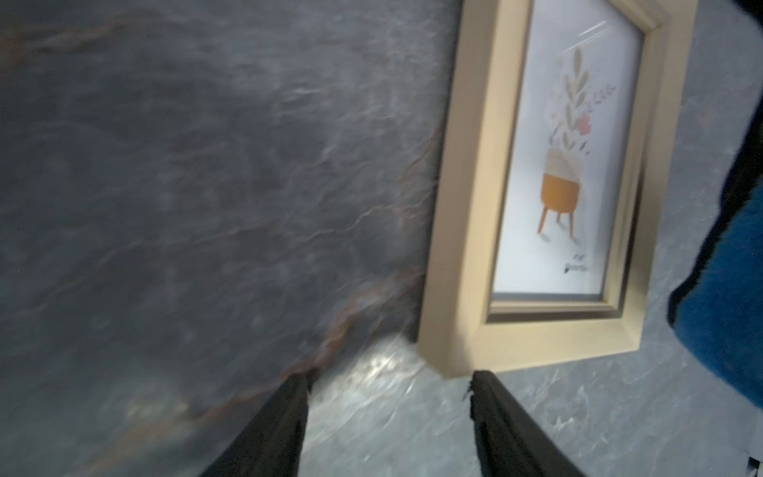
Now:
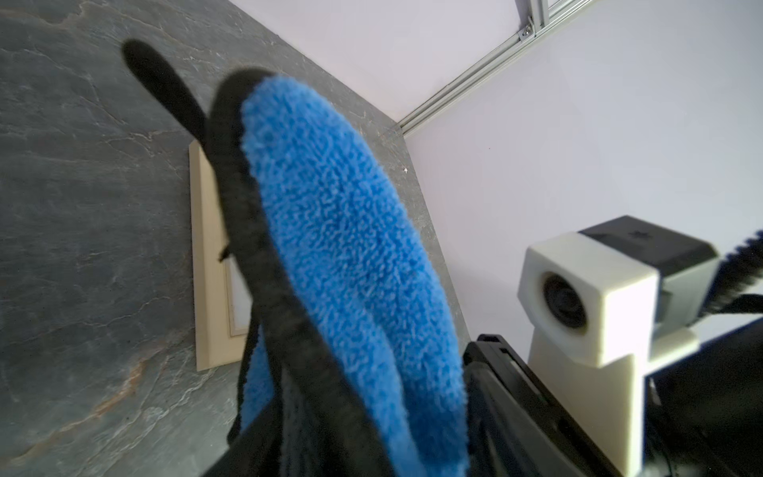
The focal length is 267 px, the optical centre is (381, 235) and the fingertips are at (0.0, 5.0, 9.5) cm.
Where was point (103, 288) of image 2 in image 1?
[309, 167]
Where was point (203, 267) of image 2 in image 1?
[471, 164]
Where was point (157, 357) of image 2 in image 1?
[369, 314]
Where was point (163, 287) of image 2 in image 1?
[393, 188]
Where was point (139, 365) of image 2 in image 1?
[344, 321]
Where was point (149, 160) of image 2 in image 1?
out of view
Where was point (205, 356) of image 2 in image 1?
[443, 336]
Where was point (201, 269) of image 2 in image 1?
[461, 168]
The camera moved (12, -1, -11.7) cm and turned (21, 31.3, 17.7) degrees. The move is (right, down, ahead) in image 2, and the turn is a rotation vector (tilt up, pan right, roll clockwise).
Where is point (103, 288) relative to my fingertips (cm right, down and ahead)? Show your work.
Same point in image 1: (309, 167)
Lens distortion: small, but non-square pixels can throw off triangulation
Estimated depth ≈ 18.3 cm
Right of the camera ≈ -19.1 cm
Down from the camera ≈ 3.4 cm
From the fingertips = (right, down, depth) − fingertips = (-19.1, 3.4, 18.3) − (0.0, 5.0, 9.5) = (-19.1, -1.6, 8.8) cm
Between the fingers? no
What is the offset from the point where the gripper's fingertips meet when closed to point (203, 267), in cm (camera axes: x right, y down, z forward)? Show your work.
Same point in image 1: (471, 164)
Lens distortion: small
Without the rotation = (471, 164) rotated by (-21, -31.3, -17.7) degrees = (312, 265)
Disparity in x = 312 − 203 = 109 px
Pixels from centre = 312 − 381 = -69 px
Depth = (focal length × move right − pixels from centre × move ahead) / disparity = (267 × 12 − (-69) × (-11.7)) / 109 = (3204 − 807.3) / 109 = 2396.7 / 109 = 22.0 cm
Right of the camera = (x − centre x) × depth / focal length = (203 − 381) × 22.0 / 267 = -14.7 cm
Down from the camera = (y − centre y) × depth / focal length = (267 − 235) × 22.0 / 267 = 2.6 cm
From the fingertips = (right, down, depth) − fingertips = (-14.7, 2.6, 22.0) − (0.0, 5.0, 9.5) = (-14.7, -2.4, 12.5) cm
Between the fingers? no
